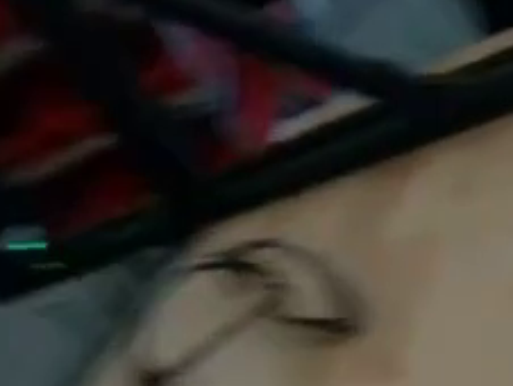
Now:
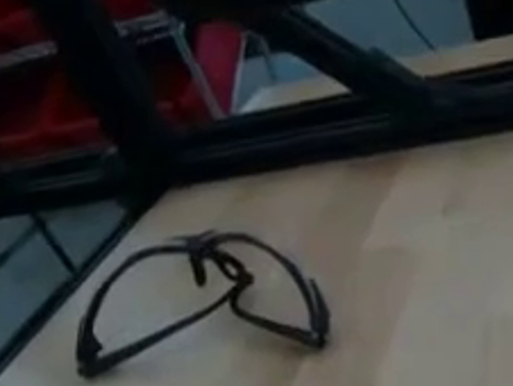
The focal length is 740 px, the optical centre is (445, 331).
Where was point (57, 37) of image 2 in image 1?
[90, 99]
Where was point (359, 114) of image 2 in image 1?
[377, 121]
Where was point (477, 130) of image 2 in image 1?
[485, 117]
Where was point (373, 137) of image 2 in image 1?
[388, 141]
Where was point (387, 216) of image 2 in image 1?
[407, 210]
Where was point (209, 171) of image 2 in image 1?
[243, 201]
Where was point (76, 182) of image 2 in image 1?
[126, 233]
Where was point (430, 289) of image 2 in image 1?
[450, 265]
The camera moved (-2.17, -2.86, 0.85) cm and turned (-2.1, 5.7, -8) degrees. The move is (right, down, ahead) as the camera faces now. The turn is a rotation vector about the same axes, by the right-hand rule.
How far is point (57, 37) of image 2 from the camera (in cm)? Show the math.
Same point in image 1: (90, 99)
Lens distortion: small
Without the rotation = (90, 99) rotated by (2.1, -5.7, 8) degrees = (30, 0)
Parallax in y = 0 − 37 = -37 px
Pixels from centre = 0 − 331 = -331 px
Depth = (focal length × move down − pixels from centre × move ahead) ÷ parallax = (740 × (-2.86) − (-331) × 0.85) ÷ (-37) = (-2116.4 − (-281.35)) ÷ (-37) = -1835.05 ÷ (-37) = 49.6 cm
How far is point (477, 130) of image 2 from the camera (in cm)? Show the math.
Same point in image 1: (485, 117)
Lens distortion: small
Without the rotation = (485, 117) rotated by (2.1, -5.7, 8) degrees = (443, 91)
Parallax in y = 91 − 130 = -39 px
Pixels from centre = 91 − 331 = -240 px
Depth = (focal length × move down − pixels from centre × move ahead) ÷ parallax = (740 × (-2.86) − (-240) × 0.85) ÷ (-39) = (-2116.4 − (-204)) ÷ (-39) = -1912.4 ÷ (-39) = 49.0 cm
